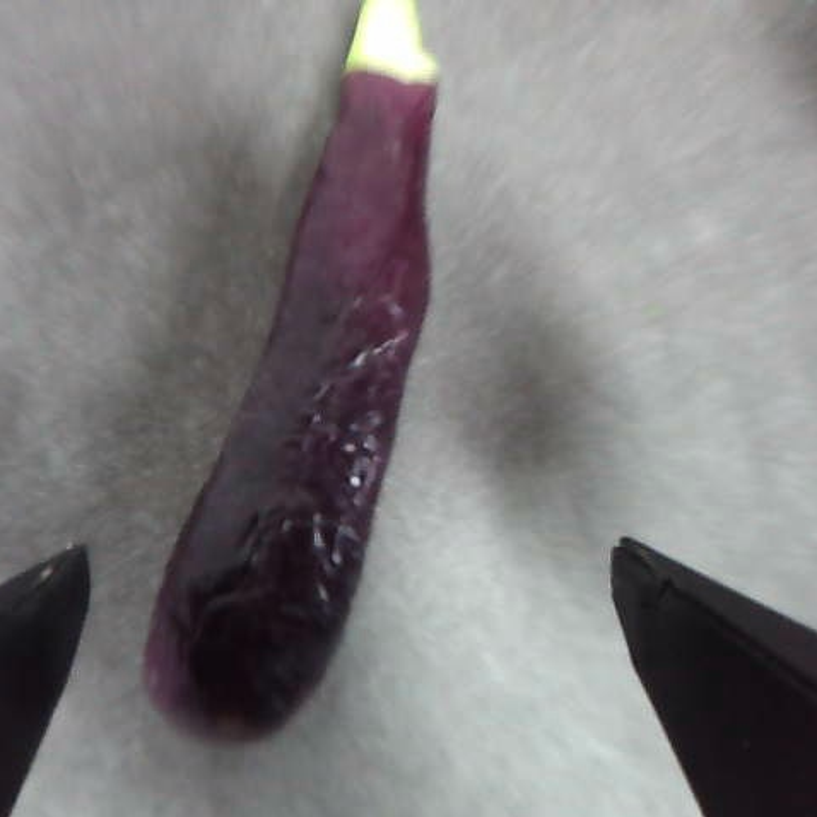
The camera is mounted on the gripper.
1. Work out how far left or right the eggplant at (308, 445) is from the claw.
0.010 m to the left
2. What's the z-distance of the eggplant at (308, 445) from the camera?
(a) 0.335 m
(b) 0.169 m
b
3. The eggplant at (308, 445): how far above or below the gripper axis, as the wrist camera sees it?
0.006 m up
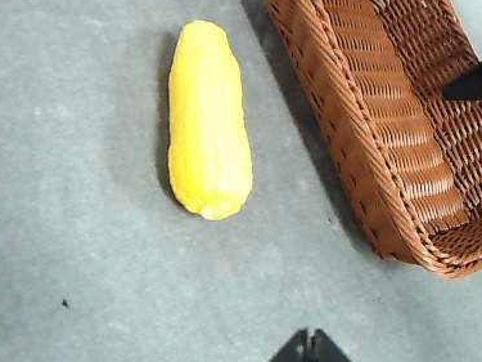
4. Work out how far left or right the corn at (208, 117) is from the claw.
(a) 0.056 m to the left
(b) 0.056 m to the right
a
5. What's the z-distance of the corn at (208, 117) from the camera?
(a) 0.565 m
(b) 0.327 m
b
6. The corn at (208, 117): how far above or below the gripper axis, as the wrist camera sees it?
0.017 m up
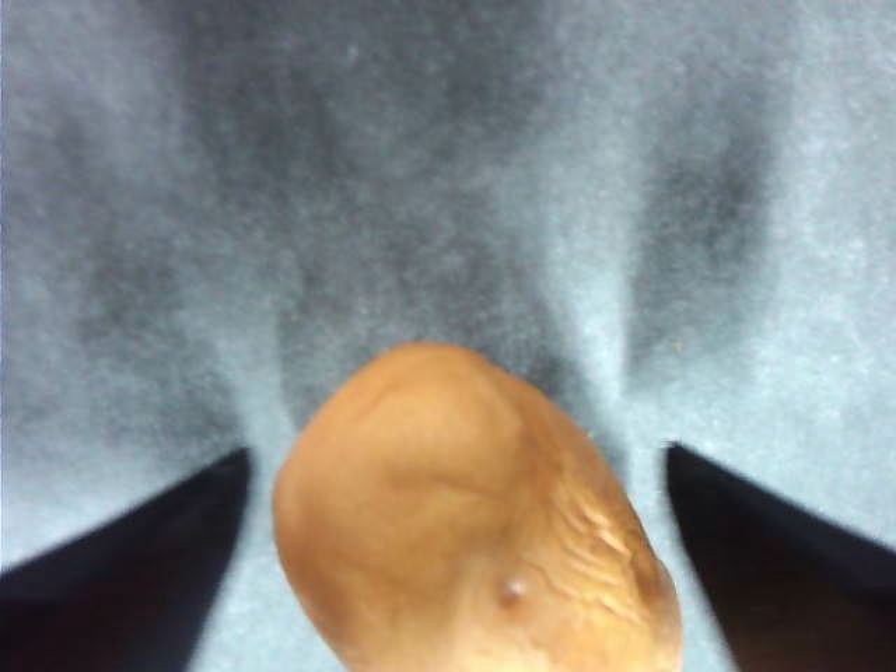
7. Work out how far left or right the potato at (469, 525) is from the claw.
0.002 m to the right
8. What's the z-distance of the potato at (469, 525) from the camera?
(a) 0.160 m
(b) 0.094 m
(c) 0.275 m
b
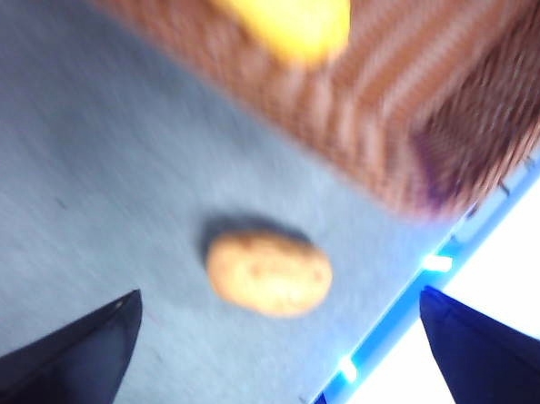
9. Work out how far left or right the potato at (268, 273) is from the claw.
0.009 m to the left
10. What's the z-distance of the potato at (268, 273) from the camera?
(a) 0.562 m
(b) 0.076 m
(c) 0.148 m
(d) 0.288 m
d
